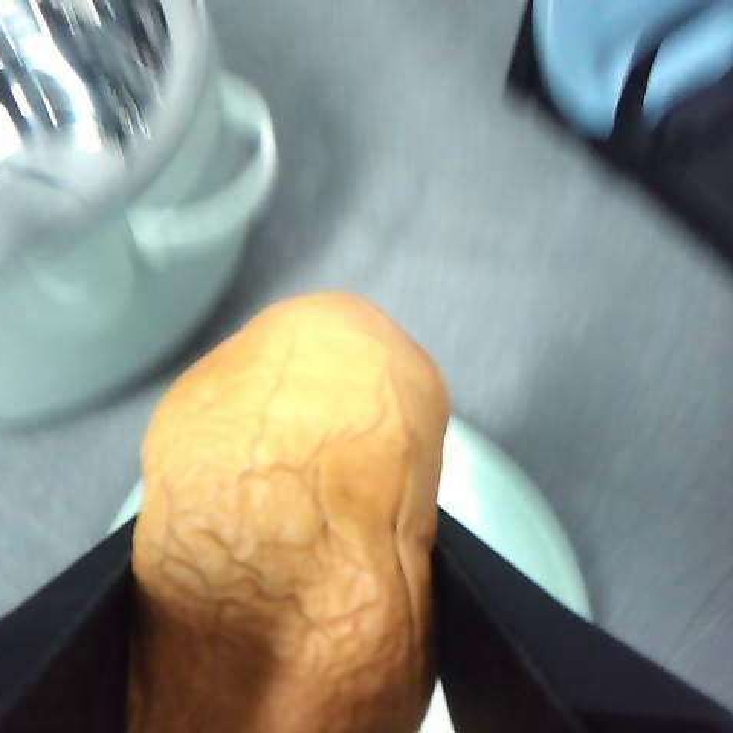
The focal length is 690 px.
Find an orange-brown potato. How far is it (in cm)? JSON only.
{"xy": [286, 530], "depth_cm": 9.3}
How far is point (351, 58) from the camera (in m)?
0.424
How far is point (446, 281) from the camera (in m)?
0.360
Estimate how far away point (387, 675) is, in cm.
9.0
